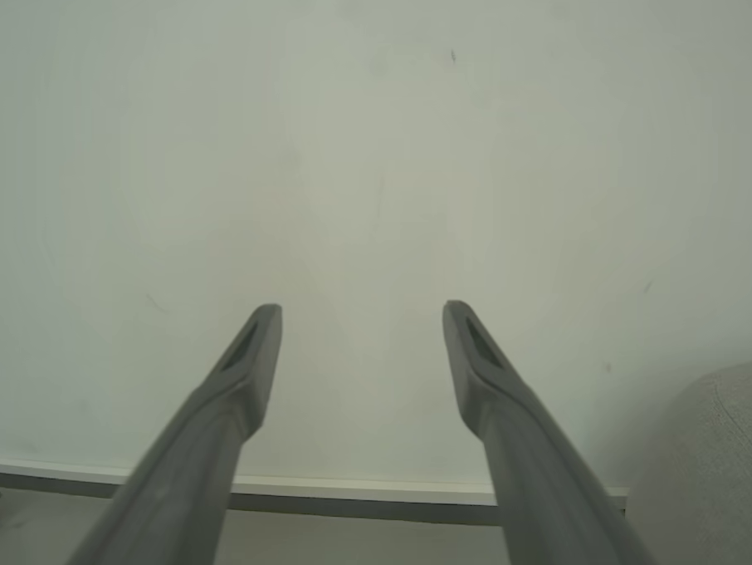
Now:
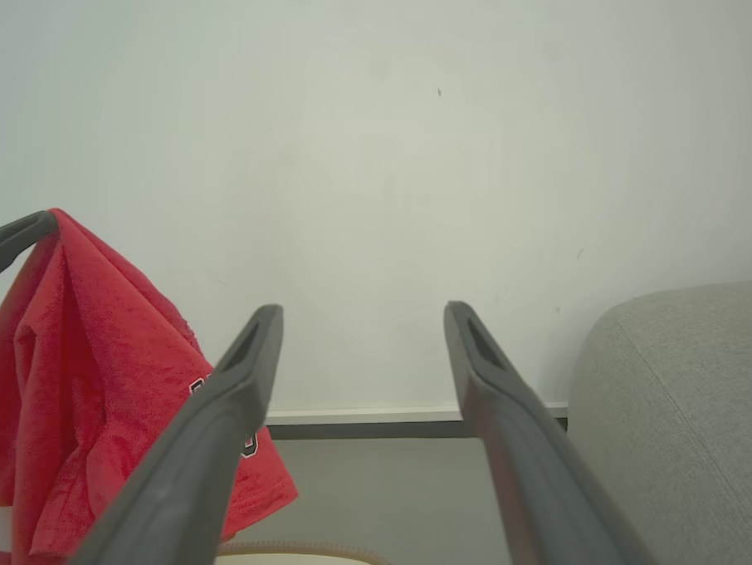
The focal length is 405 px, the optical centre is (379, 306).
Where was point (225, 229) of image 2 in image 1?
[165, 240]
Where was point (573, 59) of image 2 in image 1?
[655, 9]
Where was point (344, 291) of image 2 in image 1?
[320, 328]
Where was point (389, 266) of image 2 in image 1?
[380, 298]
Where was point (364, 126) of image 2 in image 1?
[349, 103]
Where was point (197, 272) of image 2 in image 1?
[133, 294]
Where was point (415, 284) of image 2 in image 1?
[414, 324]
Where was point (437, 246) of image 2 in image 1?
[445, 274]
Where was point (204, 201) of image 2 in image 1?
[138, 202]
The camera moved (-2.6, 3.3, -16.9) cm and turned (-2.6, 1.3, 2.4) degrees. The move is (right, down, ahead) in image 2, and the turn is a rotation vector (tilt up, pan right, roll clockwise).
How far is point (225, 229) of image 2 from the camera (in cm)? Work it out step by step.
Match in image 1: (165, 240)
Lens distortion: small
With the camera's turn undone = (165, 240) rotated by (2.6, -1.3, -2.4) degrees = (148, 229)
Parallax in x = 148 - 225 = -77 px
Pixels from centre = 148 - 379 = -231 px
Depth = (focal length * move right - pixels from centre * move ahead) / parallax = (405 * (-2.6) - (-231) * (-16.9)) / (-77) = (-1053 - 3903.9) / (-77) = -4956.9 / (-77) = 64.4 cm
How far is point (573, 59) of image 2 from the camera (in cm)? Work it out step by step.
Match in image 1: (655, 9)
Lens distortion: too large to triangulate
Depth: about 48.0 cm
